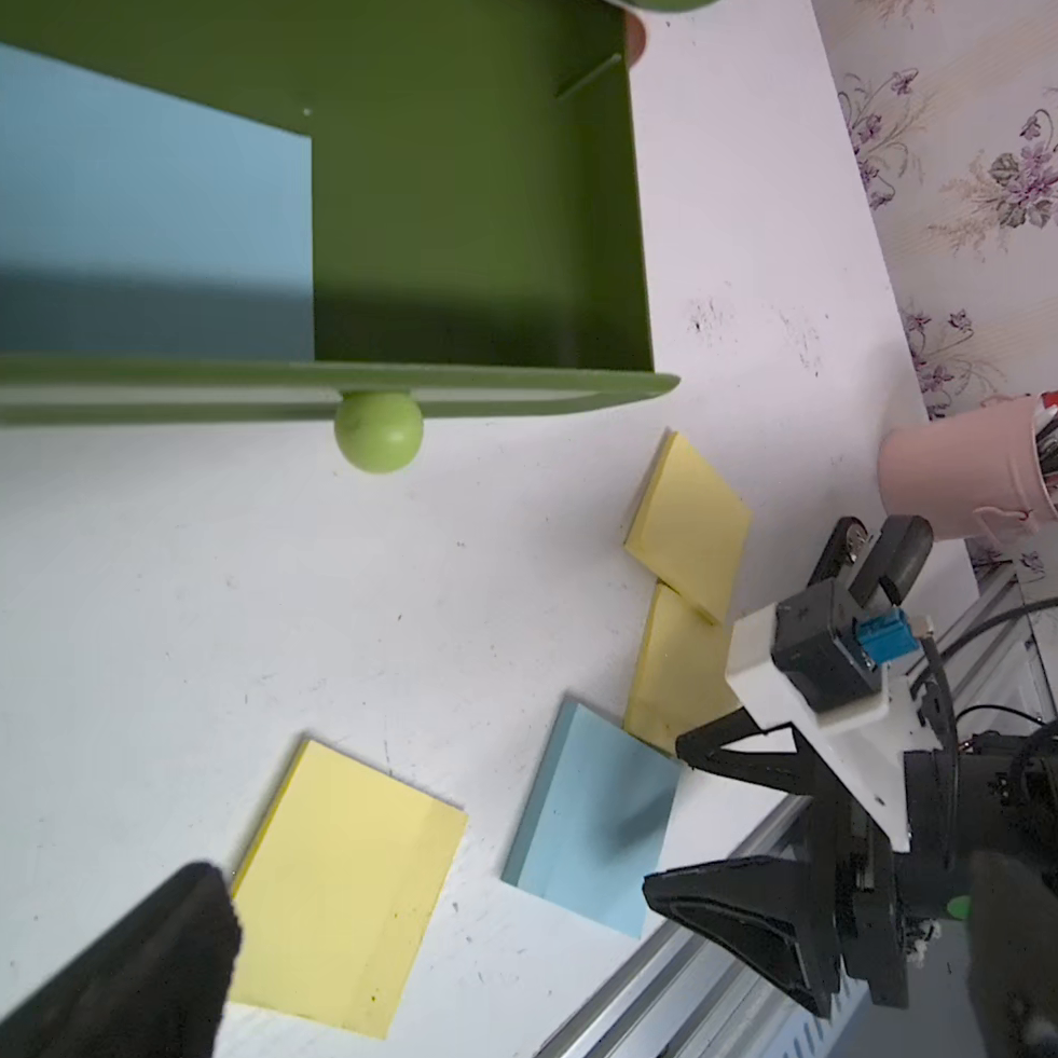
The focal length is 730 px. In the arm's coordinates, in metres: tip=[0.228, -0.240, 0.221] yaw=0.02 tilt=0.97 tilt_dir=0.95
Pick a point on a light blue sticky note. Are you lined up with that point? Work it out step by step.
Light blue sticky note: at (142, 196)
Where the gripper would land if lowered vertically: (211, 771)
Offset right in the picture ~ -0.053 m
Offset up in the picture ~ 0.142 m
Picture right, in the arm's axes = (cos(yaw), sin(yaw)) = (cos(0.02), sin(0.02)) = (1.000, 0.020)
Picture up, in the arm's axes = (-sin(yaw), cos(yaw)) = (-0.020, 1.000)
Move = offset right * picture right + offset up * picture up = -0.053 * (1.000, 0.020) + 0.142 * (-0.020, 1.000) = (-0.056, 0.141) m
Goal = tip + move = (0.228, -0.240) + (-0.056, 0.141) = (0.172, -0.099) m
Distance to move = sqrt((-0.056)**2 + 0.141**2) = 0.152 m
Lined up (within 0.02 m)? 0.152 >= 0.02, so no
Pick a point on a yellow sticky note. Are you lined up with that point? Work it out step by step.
Yellow sticky note: at (337, 889)
Where the gripper would land if lowered vertically: (211, 771)
Offset right in the picture ~ 0.045 m
Offset up in the picture ~ -0.041 m
Picture right, in the arm's axes = (cos(yaw), sin(yaw)) = (cos(0.02), sin(0.02)) = (1.000, 0.020)
Picture up, in the arm's axes = (-sin(yaw), cos(yaw)) = (-0.020, 1.000)
Move = offset right * picture right + offset up * picture up = 0.045 * (1.000, 0.020) + (-0.041) * (-0.020, 1.000) = (0.046, -0.040) m
Goal = tip + move = (0.228, -0.240) + (0.046, -0.040) = (0.274, -0.280) m
Distance to move = sqrt(0.046**2 + (-0.040)**2) = 0.061 m
Lined up (within 0.02 m)? 0.061 >= 0.02, so no
